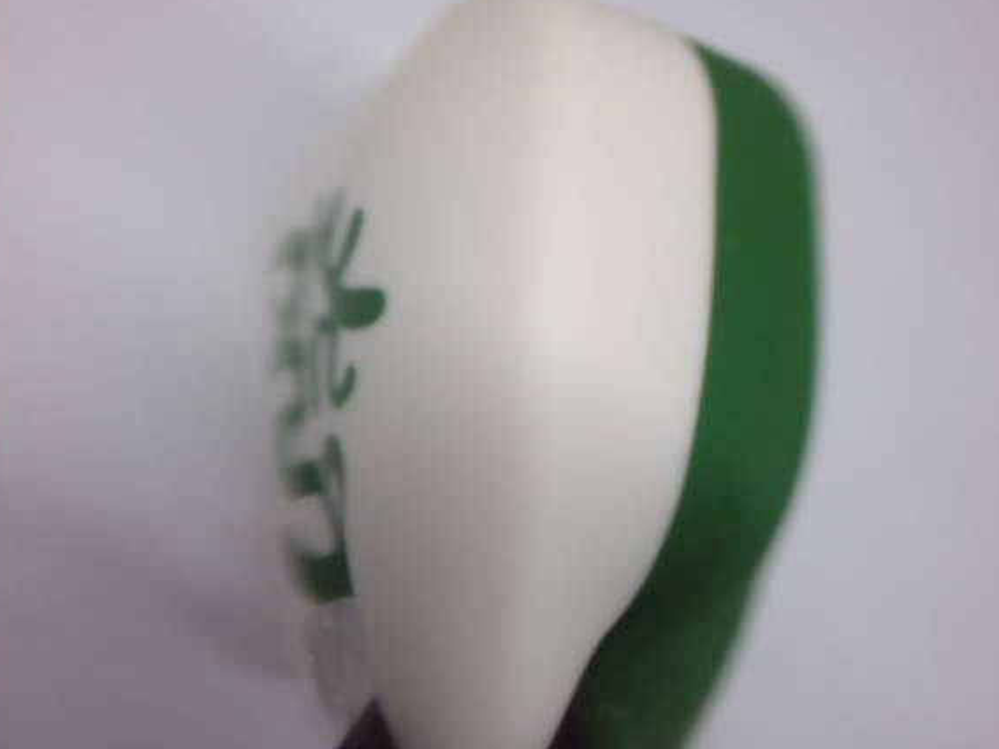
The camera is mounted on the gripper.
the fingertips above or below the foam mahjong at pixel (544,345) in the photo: below
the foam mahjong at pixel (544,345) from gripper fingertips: 4.1 cm
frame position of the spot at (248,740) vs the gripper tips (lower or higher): lower
